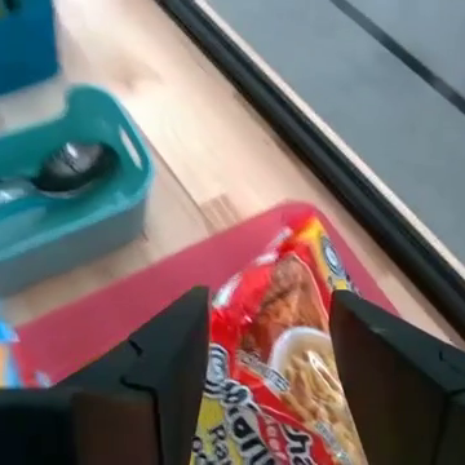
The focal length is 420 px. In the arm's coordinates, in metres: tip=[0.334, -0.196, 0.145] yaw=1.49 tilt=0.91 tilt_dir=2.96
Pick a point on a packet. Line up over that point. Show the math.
Packet: at (274, 417)
Where the gripper would land: (250, 347)
Offset right in the image ≈ 0.008 m
Offset up in the image ≈ -0.021 m
Image right, in the arm's axes = (cos(yaw), sin(yaw)) = (cos(1.49), sin(1.49)) = (0.081, 0.997)
Image up, in the arm's axes = (-sin(yaw), cos(yaw)) = (-0.997, 0.081)
Move = offset right · image right + offset up · image up = 0.008 · (0.081, 0.997) + (-0.021) · (-0.997, 0.081) = (0.022, 0.006) m
Target = tip + move = (0.334, -0.196) + (0.022, 0.006) = (0.356, -0.190) m
Distance to move = √(0.022² + 0.006²) = 0.023 m
Lined up before the move (within 0.02 m)? 0.023 ≥ 0.02, so no
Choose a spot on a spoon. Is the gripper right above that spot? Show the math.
Spoon: at (82, 165)
Where the gripper would land: (250, 347)
Offset right in the image ≈ -0.098 m
Offset up in the image ≈ 0.148 m
Image right, in the arm's axes = (cos(yaw), sin(yaw)) = (cos(1.49), sin(1.49)) = (0.081, 0.997)
Image up, in the arm's axes = (-sin(yaw), cos(yaw)) = (-0.997, 0.081)
Move = offset right · image right + offset up · image up = -0.098 · (0.081, 0.997) + 0.148 · (-0.997, 0.081) = (-0.155, -0.086) m
Target = tip + move = (0.334, -0.196) + (-0.155, -0.086) = (0.179, -0.282) m
Distance to move = √((-0.155)² + (-0.086)²) = 0.177 m
Lined up (within 0.02 m)? 0.177 ≥ 0.02, so no
